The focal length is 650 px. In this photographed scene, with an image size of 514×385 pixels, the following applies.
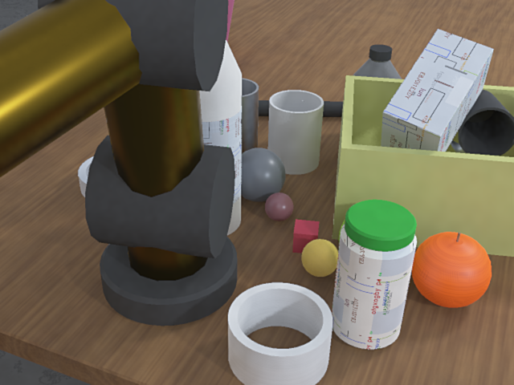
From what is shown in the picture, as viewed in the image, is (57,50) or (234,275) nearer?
(57,50)

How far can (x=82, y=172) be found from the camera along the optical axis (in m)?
0.822

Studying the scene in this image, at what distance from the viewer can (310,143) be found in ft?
2.796

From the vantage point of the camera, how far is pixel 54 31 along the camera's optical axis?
1.422 ft

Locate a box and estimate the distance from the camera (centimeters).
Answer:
[436, 94], 68.9 centimeters

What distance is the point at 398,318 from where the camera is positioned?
0.595m

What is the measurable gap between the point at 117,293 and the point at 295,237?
0.206 meters

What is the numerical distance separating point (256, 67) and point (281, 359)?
2.441ft

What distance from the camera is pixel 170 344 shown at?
61.0 centimetres

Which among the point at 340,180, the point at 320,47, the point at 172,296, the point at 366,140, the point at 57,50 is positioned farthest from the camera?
the point at 320,47

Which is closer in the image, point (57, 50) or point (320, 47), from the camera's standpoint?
point (57, 50)

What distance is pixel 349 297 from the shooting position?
1.900 ft

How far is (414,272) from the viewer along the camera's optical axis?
648 millimetres

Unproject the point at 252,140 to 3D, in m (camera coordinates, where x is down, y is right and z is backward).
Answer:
(-0.072, -0.006, -0.901)

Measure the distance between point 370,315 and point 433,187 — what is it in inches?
7.38

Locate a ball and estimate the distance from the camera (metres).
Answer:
(279,207), 0.759 metres

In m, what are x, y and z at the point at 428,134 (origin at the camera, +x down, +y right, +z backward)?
(-0.060, 0.177, -0.673)

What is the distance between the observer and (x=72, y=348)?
23.75 inches

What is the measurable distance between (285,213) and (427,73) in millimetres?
223
